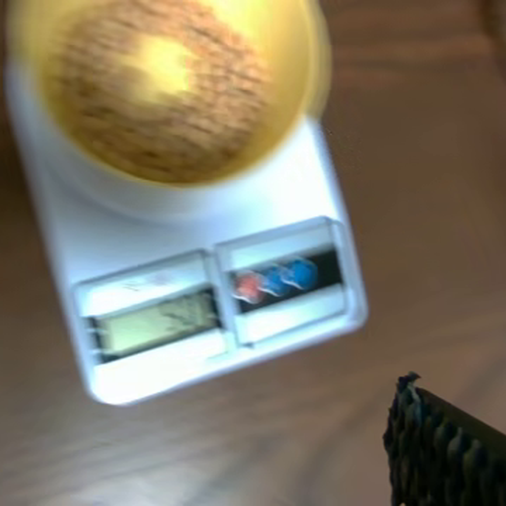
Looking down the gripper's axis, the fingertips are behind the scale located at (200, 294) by 12.7 cm.
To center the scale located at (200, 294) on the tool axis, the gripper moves 0.7 cm to the right and 4.8 cm down.
